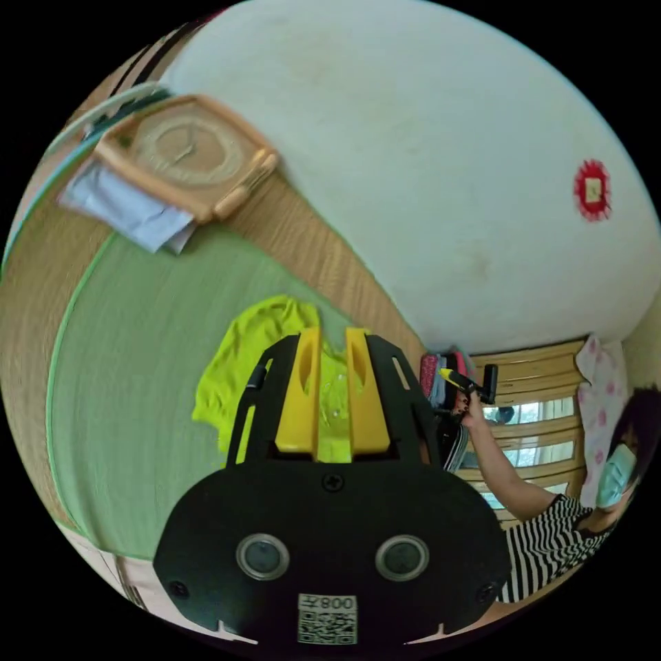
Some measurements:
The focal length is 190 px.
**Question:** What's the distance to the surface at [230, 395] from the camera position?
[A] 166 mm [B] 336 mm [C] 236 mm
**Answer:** B

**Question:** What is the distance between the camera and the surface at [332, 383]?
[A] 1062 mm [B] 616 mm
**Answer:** B

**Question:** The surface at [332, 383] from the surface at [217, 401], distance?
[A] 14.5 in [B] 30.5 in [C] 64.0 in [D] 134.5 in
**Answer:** A

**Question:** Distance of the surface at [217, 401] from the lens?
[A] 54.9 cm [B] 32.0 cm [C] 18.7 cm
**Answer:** B

